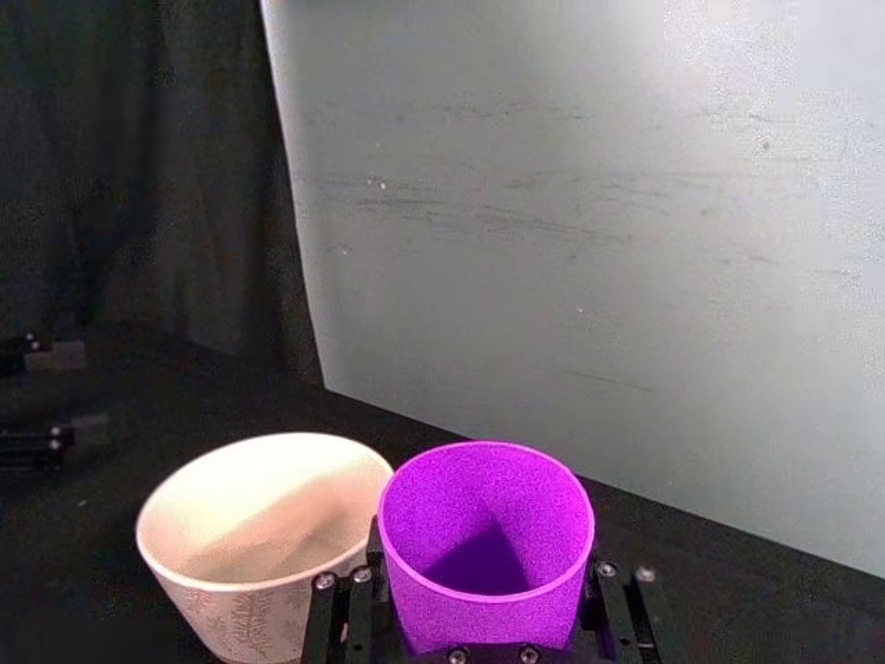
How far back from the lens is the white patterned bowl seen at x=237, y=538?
Around 33.6 cm.
